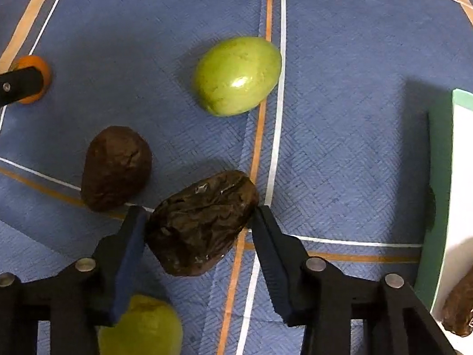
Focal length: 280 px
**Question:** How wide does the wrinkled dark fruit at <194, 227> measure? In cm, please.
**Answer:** approx. 3.3cm

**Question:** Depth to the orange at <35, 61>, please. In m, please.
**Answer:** approx. 0.167m

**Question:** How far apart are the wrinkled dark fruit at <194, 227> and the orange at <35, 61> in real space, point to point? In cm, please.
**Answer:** approx. 15.9cm

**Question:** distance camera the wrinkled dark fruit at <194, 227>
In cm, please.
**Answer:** approx. 10.7cm

